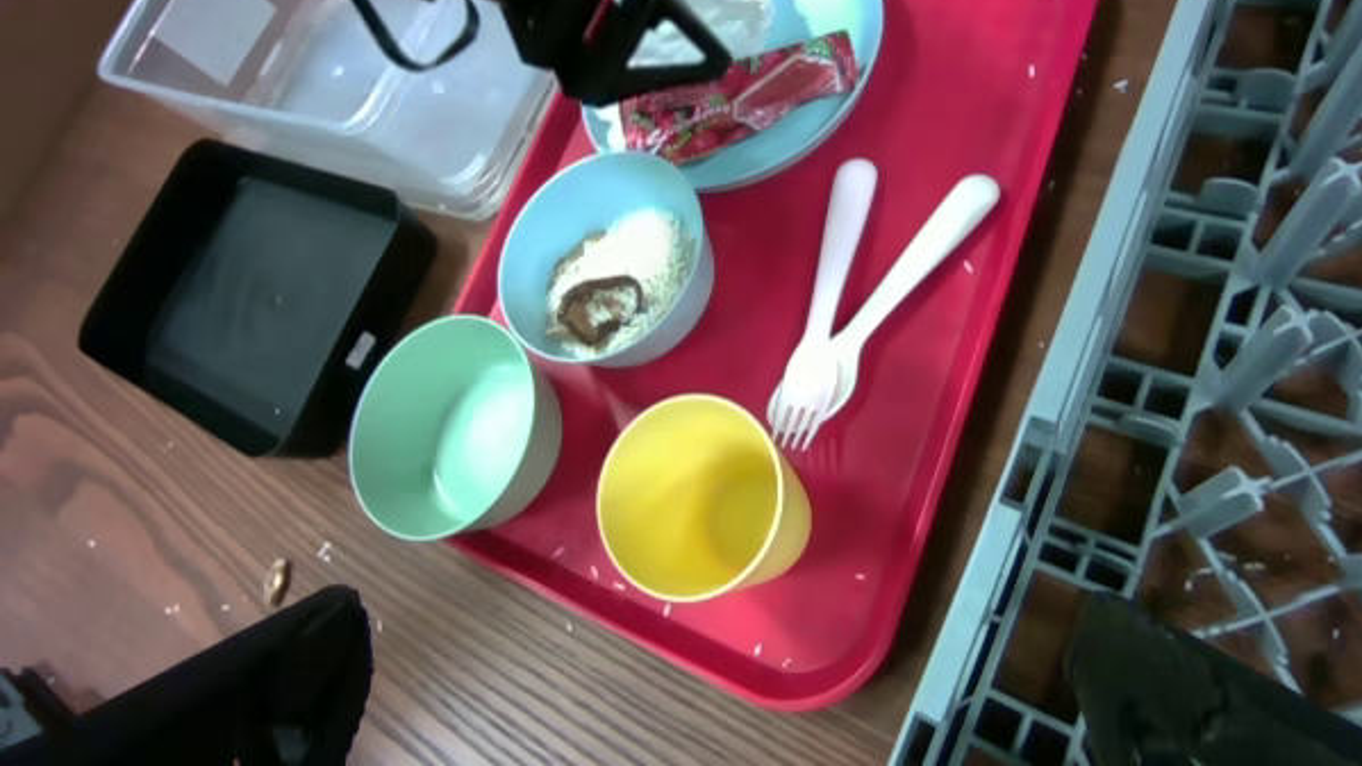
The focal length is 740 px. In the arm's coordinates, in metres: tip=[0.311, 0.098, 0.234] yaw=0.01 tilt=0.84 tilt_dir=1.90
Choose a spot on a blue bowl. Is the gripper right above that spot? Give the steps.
Blue bowl: pixel (605, 267)
Spot straight below the gripper: (912, 627)
Gap right in the image: about -0.147 m
Gap up in the image: about 0.185 m
Image right, in the arm's axes = (cos(yaw), sin(yaw)) = (cos(0.01), sin(0.01)) = (1.000, 0.010)
Image up, in the arm's axes = (-sin(yaw), cos(yaw)) = (-0.010, 1.000)
Move = gap right * image right + gap up * image up = -0.147 * (1.000, 0.010) + 0.185 * (-0.010, 1.000) = (-0.149, 0.184) m
New position = tip + move = (0.311, 0.098) + (-0.149, 0.184) = (0.162, 0.282) m
Length of the move = sqrt((-0.149)^2 + 0.184^2) = 0.237 m
Lined up (within 0.02 m)? 0.237 >= 0.02, so no
